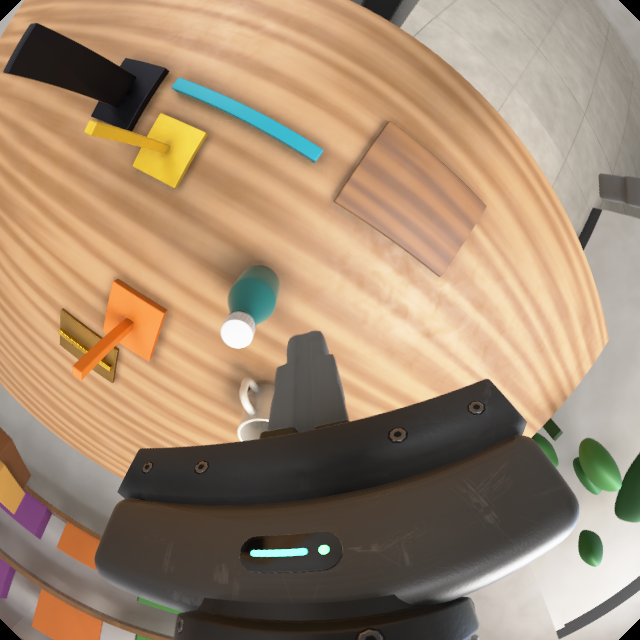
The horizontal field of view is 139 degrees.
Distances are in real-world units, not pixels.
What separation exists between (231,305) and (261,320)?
0.110 feet

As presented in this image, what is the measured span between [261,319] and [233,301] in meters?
0.033

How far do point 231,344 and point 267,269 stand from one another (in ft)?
0.427

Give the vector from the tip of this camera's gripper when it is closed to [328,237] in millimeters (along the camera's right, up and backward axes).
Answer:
(17, 119, -167)

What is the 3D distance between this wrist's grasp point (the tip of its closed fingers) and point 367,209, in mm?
218

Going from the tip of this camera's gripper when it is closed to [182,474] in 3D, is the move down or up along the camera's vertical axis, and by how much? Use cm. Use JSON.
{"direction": "down", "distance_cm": 2.5}

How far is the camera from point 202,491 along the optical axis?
5.0cm

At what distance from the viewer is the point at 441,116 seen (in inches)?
9.91

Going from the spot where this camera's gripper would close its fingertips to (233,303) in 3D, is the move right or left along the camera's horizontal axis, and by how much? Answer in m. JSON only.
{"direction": "left", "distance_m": 0.077}

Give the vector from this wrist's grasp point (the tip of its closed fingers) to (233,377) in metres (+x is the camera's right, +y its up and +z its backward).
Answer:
(-0.131, -0.075, -0.246)

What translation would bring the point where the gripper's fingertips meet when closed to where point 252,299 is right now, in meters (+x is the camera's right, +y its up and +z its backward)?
(-0.058, 0.036, -0.094)

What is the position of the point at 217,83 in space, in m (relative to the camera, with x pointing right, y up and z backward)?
(-0.128, 0.296, -0.218)

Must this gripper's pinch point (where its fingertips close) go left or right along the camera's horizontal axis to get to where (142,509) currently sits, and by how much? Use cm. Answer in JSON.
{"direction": "left", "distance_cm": 3.8}

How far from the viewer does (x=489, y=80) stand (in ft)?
2.593

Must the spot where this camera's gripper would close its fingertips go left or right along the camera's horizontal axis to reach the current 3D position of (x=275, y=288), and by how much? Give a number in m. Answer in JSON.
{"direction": "left", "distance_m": 0.044}

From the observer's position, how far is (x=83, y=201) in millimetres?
255

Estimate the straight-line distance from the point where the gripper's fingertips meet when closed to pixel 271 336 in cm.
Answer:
22.8

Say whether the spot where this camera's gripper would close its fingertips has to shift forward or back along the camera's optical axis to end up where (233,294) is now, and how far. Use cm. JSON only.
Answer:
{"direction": "forward", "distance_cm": 10.4}

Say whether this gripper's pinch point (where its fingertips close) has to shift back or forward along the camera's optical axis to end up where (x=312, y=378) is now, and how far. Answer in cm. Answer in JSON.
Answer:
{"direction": "back", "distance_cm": 4.6}

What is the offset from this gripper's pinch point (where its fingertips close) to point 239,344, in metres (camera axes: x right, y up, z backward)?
(-0.062, -0.005, -0.063)
